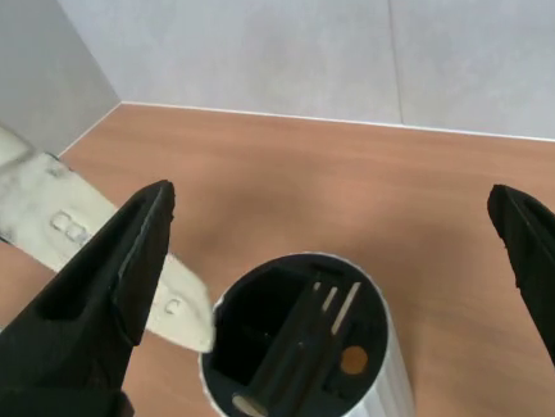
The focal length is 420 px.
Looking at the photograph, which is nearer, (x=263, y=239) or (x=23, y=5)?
(x=263, y=239)

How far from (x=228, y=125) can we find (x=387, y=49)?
421 millimetres

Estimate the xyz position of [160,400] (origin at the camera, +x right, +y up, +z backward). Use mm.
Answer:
(-145, -241, -532)

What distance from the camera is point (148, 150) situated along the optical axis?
0.989 meters

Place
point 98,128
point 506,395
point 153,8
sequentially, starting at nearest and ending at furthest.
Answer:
point 506,395, point 153,8, point 98,128

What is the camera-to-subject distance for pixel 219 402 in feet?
0.985

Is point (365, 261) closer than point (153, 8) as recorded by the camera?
Yes

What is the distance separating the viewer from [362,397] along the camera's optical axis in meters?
0.273

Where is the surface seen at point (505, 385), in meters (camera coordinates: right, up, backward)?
(0.239, -0.185, -0.421)

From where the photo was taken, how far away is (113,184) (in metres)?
0.921

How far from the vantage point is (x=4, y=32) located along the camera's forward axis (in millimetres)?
889

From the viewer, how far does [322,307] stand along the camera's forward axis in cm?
32.5

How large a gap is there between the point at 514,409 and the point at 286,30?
625 millimetres

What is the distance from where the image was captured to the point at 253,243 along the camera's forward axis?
676 mm

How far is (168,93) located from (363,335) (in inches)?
33.49

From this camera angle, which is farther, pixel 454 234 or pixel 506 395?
pixel 454 234

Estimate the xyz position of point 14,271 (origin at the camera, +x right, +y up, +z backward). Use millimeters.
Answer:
(-498, -120, -823)

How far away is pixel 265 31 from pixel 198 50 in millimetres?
184

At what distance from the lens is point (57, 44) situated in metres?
0.972

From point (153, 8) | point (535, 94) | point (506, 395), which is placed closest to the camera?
point (506, 395)

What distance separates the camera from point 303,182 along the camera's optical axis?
744 mm

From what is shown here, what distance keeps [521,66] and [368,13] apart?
0.227m

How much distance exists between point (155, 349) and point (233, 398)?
32.4 cm
